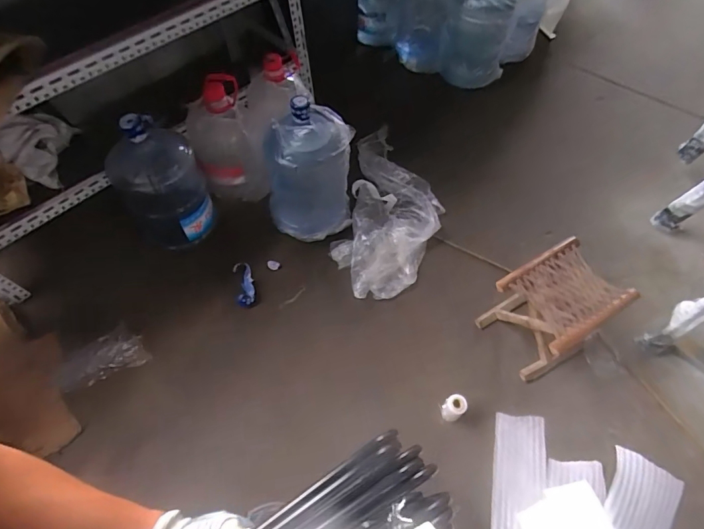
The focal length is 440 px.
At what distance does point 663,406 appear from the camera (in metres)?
1.22

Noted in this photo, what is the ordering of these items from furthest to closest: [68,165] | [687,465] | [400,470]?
1. [68,165]
2. [687,465]
3. [400,470]

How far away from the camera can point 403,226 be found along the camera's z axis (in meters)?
1.52

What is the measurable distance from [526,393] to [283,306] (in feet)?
2.62

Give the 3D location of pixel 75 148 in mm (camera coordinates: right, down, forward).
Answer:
(-833, -349, 1309)

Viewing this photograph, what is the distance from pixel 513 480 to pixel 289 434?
2.142ft

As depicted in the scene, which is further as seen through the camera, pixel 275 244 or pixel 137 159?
pixel 275 244

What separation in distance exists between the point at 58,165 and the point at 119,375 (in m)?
0.65

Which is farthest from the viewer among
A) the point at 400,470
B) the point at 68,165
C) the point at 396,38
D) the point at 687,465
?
the point at 396,38

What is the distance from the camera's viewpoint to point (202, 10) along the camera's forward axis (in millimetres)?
1258

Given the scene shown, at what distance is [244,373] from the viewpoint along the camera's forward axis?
1.41 m

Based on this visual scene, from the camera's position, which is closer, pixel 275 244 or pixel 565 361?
pixel 565 361

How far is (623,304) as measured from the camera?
1131 mm

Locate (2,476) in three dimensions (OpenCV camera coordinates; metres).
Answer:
(-0.251, 0.152, 0.309)

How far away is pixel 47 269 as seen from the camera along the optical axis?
4.672 ft

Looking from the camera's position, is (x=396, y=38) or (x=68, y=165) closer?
(x=68, y=165)

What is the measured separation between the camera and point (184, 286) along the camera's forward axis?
1447mm

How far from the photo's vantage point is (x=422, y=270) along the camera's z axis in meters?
1.46

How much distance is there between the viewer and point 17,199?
1.24 metres

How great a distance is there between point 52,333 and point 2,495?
1.34 meters

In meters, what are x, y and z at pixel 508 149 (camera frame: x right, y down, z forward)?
(0.662, -0.487, 1.865)

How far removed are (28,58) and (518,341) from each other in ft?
4.96

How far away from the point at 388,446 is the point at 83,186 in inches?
52.64
